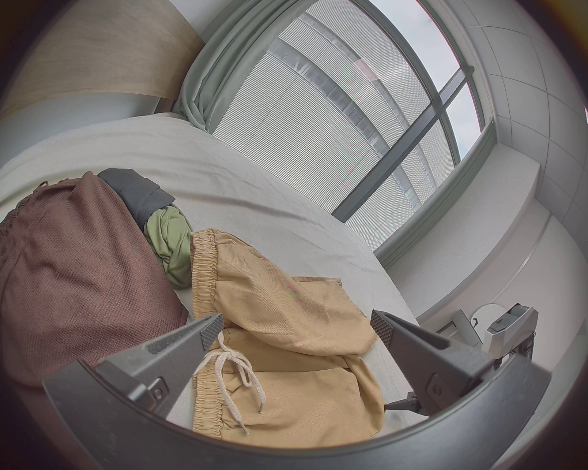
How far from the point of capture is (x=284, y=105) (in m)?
0.89

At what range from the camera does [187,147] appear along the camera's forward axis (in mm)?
500

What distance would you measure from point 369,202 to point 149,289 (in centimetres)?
161.6

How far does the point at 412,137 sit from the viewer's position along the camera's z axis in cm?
107.9

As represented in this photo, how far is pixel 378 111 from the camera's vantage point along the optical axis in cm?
100.1

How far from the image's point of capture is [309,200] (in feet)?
3.95

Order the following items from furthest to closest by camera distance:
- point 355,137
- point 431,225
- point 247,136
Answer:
point 431,225 → point 355,137 → point 247,136

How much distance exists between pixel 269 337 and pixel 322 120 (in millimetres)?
1296

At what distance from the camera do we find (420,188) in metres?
1.42

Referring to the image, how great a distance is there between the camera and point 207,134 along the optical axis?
2.583 ft

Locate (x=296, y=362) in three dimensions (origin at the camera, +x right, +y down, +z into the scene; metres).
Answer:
(0.006, 0.196, 0.204)

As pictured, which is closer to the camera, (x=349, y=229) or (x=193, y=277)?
(x=193, y=277)

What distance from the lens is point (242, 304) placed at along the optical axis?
6.60 inches

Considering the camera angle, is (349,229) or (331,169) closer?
(331,169)

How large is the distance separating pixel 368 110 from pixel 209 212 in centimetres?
139.2

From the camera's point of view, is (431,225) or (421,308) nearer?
(421,308)

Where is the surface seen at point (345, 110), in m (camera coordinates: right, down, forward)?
(0.397, -0.940, 0.971)

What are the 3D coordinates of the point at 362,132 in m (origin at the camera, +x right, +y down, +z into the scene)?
(0.569, -0.847, 1.100)

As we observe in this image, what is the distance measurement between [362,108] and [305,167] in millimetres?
676

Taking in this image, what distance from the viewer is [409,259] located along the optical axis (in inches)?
69.67

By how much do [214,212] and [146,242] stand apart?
0.20 meters

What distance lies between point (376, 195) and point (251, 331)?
5.156ft

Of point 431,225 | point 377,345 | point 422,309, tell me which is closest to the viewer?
point 377,345
